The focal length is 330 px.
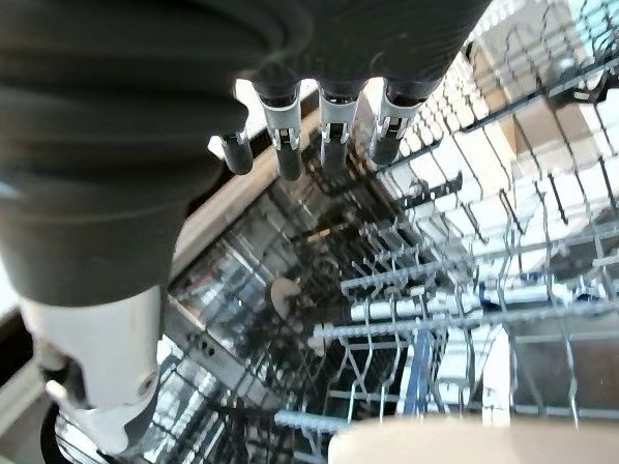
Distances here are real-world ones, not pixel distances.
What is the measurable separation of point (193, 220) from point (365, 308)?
0.688 ft

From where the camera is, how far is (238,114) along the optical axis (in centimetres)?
6.4

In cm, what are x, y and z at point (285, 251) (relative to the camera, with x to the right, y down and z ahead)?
(-3.5, 2.8, 46.5)

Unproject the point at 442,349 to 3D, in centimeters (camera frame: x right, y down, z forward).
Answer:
(12.3, 10.9, 30.5)

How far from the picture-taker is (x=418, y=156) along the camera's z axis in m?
0.478

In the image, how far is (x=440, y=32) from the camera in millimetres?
76

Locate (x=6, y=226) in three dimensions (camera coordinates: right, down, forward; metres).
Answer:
(-0.048, -0.001, 0.050)

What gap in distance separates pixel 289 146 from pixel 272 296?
10.91 inches

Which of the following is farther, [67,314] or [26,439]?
[26,439]

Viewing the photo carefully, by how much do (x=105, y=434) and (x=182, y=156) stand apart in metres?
0.078

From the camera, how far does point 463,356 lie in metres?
0.283

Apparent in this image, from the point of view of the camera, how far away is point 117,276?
6.0 centimetres

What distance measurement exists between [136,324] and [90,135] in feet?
0.135

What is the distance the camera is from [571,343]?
236 mm

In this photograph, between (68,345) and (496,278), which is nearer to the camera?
(68,345)

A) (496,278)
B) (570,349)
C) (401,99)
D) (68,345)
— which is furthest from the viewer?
(496,278)

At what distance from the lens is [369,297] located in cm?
37.2

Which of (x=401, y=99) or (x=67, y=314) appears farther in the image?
(x=401, y=99)

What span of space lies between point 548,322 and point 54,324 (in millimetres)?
305

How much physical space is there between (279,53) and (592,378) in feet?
0.882

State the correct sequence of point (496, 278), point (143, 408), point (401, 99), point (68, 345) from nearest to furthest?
1. point (68, 345)
2. point (143, 408)
3. point (401, 99)
4. point (496, 278)

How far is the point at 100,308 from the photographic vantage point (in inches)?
2.40

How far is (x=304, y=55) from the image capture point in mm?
78
